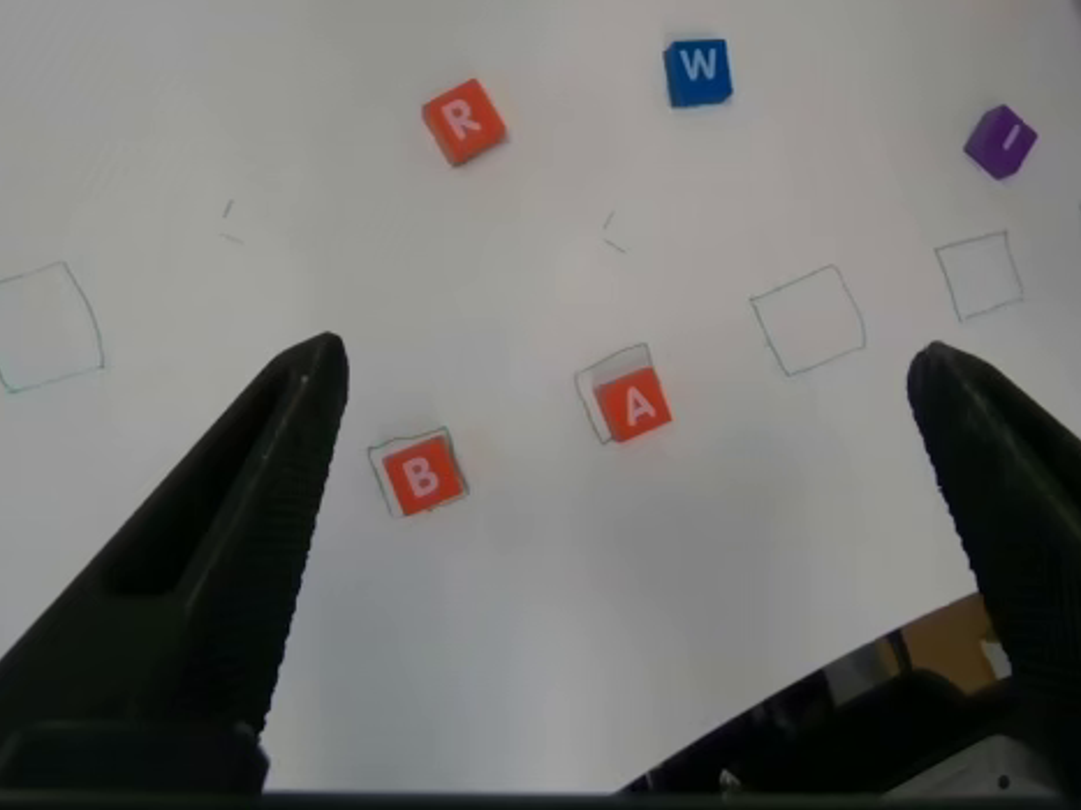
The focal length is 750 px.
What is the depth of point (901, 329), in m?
0.430
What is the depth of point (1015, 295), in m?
0.448
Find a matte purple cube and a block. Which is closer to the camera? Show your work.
Matte purple cube: at (1003, 137), depth: about 42.9 cm
Block: at (464, 119), depth: about 35.7 cm
Comparison: 35.7 < 42.9
Closer to the camera: block
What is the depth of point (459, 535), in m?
0.372
